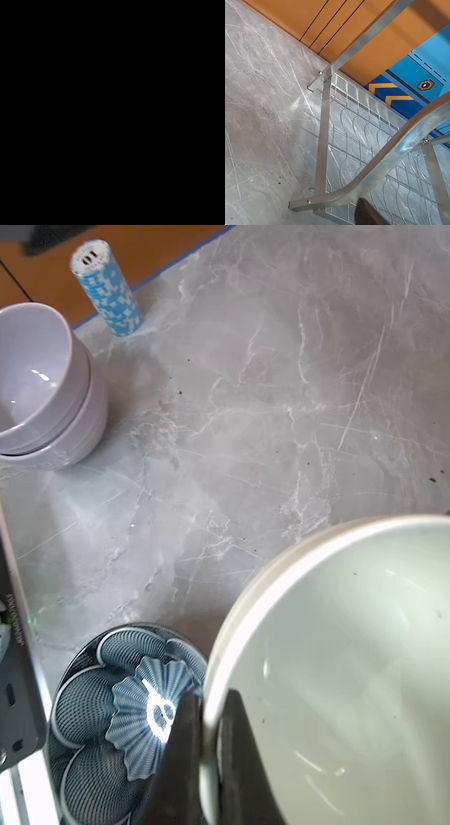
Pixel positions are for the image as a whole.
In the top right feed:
> Could you estimate how far point (329,0) is from the camera?
A. 9 inches B. 19 inches C. 41 inches D. 90 inches
B
> Could you estimate how far the steel dish rack at (382,157) is from the camera?
A. 14 inches B. 23 inches C. 8 inches
C
> Could you estimate how far point (360,119) is from the camera?
A. 22 inches B. 46 inches
A
> Could you estimate how far point (371,140) is from the camera?
A. 21 inches B. 33 inches
A
> Could you estimate how far point (333,166) is from the camera?
A. 9 inches B. 16 inches
B
> Could you estimate how far point (418,29) is from the camera?
A. 35 inches B. 22 inches
B
> I'd like the distance from the camera to point (320,19).
A. 9 inches B. 4 inches C. 2 inches D. 20 inches
D
